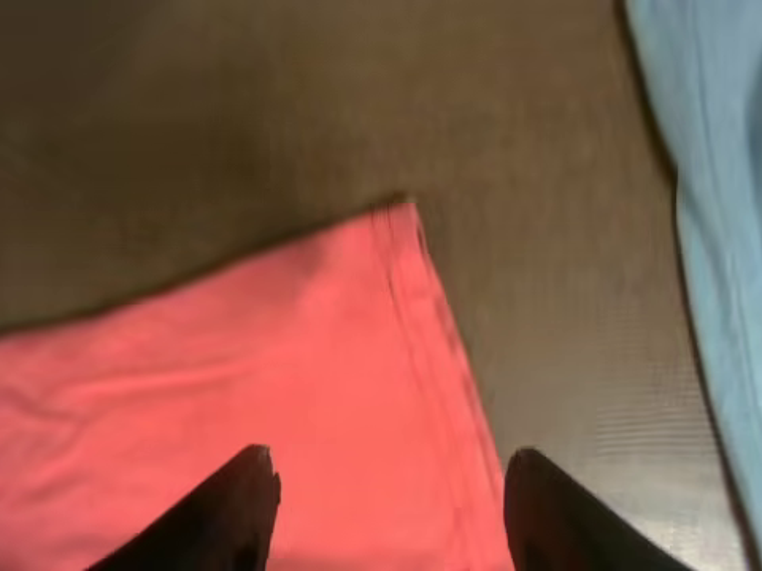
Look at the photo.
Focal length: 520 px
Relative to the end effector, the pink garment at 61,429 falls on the left.
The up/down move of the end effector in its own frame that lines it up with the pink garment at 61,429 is 0.065 meters down.
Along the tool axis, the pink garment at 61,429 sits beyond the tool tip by 0.087 meters.
